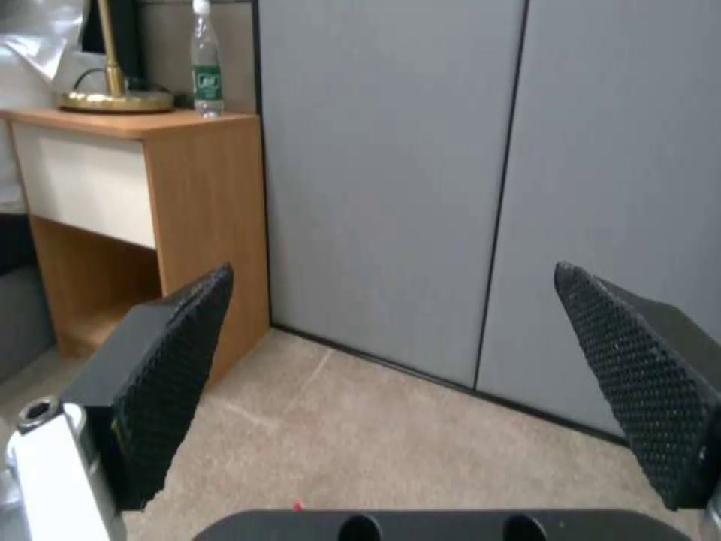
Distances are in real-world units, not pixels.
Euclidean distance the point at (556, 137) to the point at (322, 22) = 48.0 cm
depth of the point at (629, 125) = 56.5 cm
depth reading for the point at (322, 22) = 74.7 cm
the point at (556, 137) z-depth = 61.4 cm
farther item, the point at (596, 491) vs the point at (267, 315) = the point at (267, 315)
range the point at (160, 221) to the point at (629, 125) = 78.8 cm
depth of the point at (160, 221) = 64.8 cm
